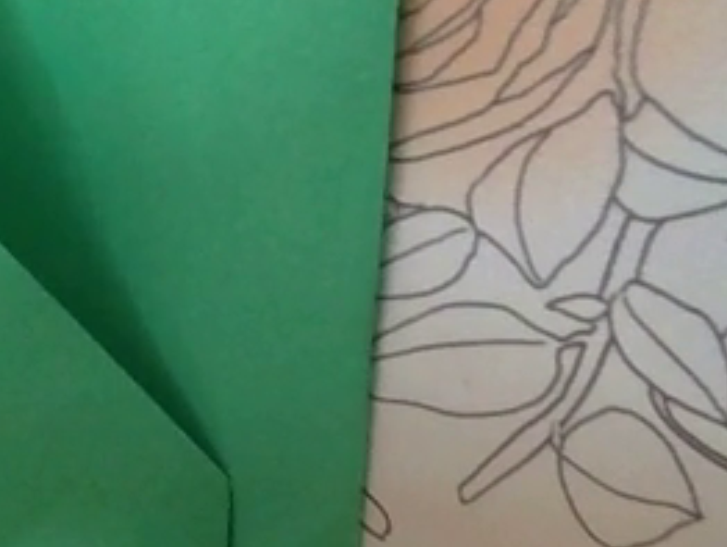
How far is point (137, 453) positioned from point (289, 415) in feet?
0.047

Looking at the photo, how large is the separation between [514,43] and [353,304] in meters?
0.021

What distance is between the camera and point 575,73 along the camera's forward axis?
0.210ft

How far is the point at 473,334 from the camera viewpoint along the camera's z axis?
7.3 centimetres

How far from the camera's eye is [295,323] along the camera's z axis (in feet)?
0.258

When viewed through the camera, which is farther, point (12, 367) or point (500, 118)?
point (12, 367)

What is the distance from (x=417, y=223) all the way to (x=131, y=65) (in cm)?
2.4

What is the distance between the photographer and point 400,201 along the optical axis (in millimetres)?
73

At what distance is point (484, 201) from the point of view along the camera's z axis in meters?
0.070

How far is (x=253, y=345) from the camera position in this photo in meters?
0.081

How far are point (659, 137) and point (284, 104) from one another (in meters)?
0.024

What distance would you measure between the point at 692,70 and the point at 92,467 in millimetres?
56

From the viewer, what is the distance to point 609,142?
0.064 metres

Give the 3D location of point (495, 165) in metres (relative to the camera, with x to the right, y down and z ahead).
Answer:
(0.008, -0.007, 0.069)

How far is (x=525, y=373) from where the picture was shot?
0.236ft

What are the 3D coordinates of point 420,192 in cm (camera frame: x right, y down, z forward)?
(0.4, -0.5, 7.2)

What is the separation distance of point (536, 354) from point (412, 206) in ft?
0.041

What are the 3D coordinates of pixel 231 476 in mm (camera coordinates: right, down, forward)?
(-11, 16, 86)

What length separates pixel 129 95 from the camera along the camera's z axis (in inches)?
3.05
